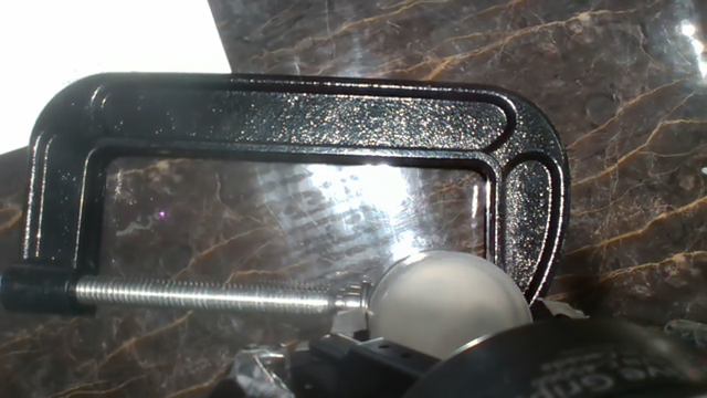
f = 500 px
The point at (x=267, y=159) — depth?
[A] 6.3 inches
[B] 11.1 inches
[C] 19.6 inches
[B]

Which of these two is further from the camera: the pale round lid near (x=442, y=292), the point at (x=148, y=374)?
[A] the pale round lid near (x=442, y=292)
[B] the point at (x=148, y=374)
[B]

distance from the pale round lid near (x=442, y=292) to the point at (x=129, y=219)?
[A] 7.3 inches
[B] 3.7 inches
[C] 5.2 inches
[A]

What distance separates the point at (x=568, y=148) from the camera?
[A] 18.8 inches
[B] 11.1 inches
[B]

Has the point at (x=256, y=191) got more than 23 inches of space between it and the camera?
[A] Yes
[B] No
[B]

